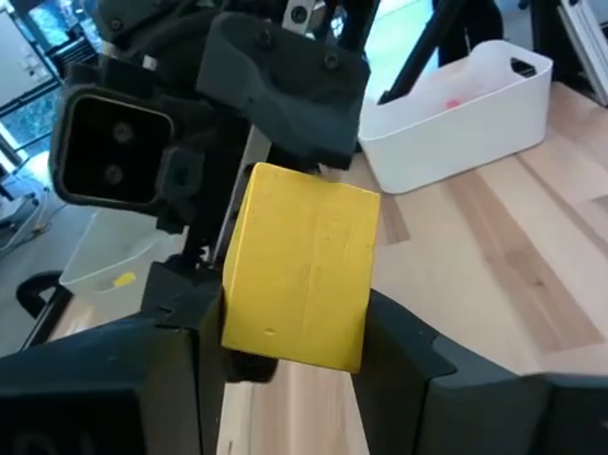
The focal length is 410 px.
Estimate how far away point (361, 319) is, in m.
0.087
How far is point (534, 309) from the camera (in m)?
0.307
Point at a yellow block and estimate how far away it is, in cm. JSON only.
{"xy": [298, 267], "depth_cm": 9.8}
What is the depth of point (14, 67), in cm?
438.3
